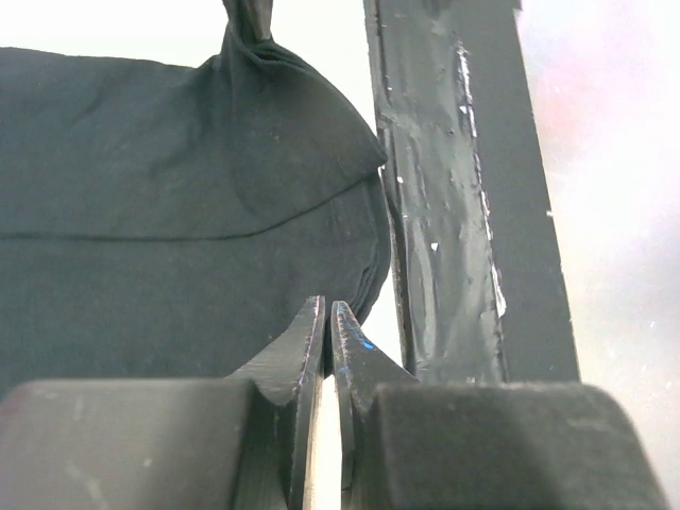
From the lens, point (29, 118) is about 24.2 centimeters away.
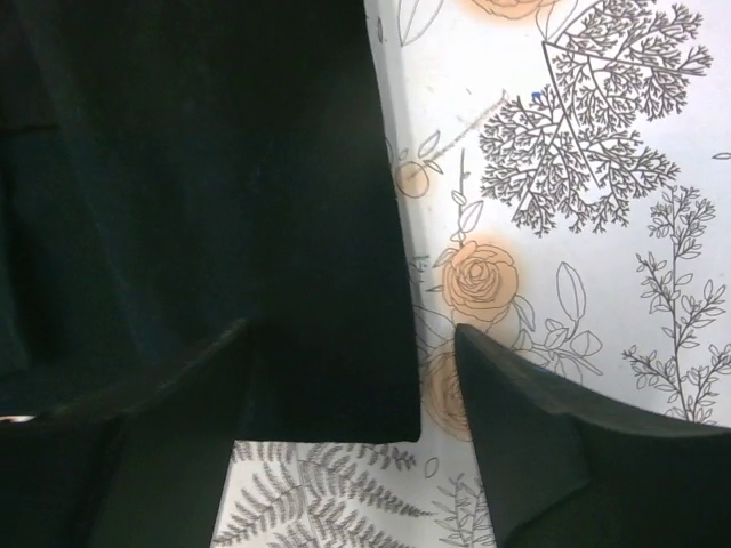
From the lens, point (388, 375) is about 15.8 centimeters away.
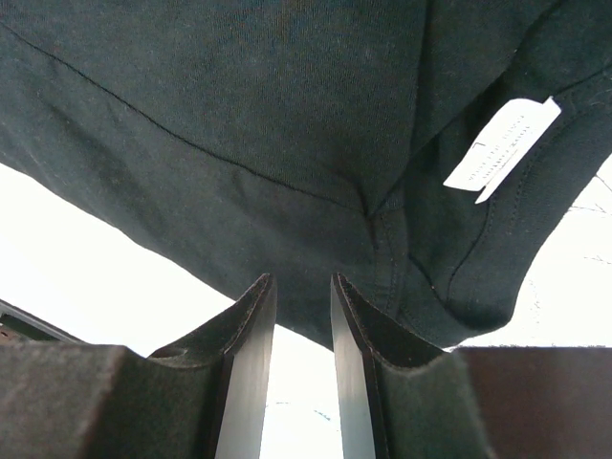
From the lens, point (425, 233) is about 13.8 centimeters away.
